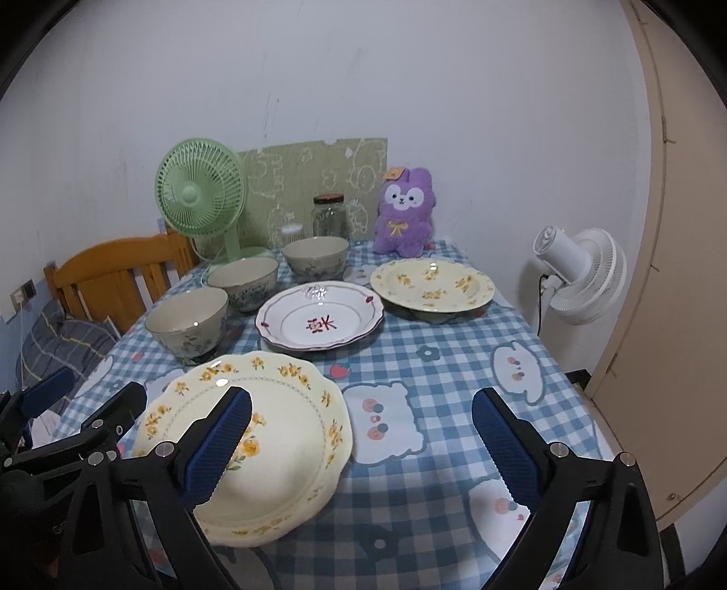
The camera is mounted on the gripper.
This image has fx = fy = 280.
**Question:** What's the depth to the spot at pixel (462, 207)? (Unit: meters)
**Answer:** 0.68 m.

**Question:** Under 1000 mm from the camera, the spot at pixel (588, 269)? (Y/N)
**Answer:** Y

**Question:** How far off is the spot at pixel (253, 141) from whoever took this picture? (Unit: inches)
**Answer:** Approximately 23 in.

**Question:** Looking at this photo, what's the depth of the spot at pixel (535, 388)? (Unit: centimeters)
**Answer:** 27 cm, roughly.

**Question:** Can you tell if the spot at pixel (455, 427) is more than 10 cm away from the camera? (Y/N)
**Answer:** Y

